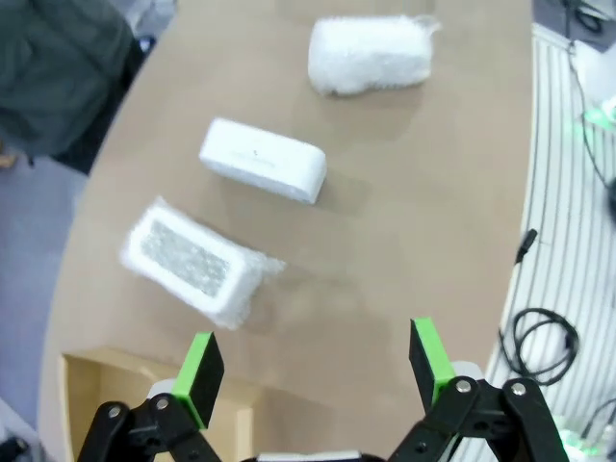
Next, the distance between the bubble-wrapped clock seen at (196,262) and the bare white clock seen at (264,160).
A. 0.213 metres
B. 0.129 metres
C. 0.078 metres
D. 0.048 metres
B.
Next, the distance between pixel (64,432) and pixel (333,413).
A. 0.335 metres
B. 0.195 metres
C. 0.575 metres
A.
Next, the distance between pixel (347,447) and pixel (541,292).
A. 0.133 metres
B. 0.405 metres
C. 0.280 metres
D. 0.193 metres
B.
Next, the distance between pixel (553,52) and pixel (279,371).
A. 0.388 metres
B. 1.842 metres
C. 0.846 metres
C.
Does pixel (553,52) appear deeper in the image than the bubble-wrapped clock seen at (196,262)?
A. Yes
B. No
A.
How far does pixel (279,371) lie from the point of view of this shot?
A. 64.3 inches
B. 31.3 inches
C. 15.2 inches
C.
